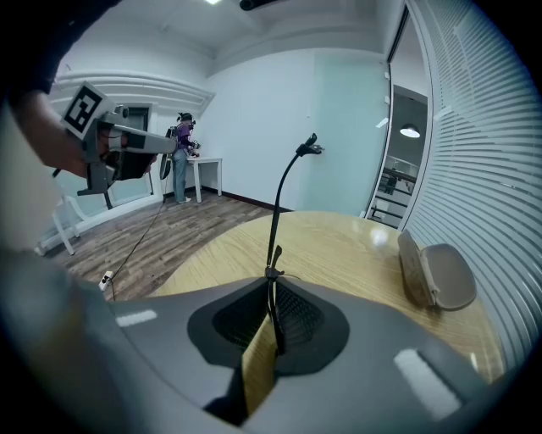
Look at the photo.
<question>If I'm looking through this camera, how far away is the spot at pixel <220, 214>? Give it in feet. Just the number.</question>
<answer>5.7</answer>
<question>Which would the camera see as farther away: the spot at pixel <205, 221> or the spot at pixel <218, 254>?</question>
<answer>spot at pixel <205, 221></answer>
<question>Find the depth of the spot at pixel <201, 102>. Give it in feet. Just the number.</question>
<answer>6.7</answer>
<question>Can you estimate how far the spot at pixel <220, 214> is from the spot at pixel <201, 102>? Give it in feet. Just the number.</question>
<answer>8.3</answer>
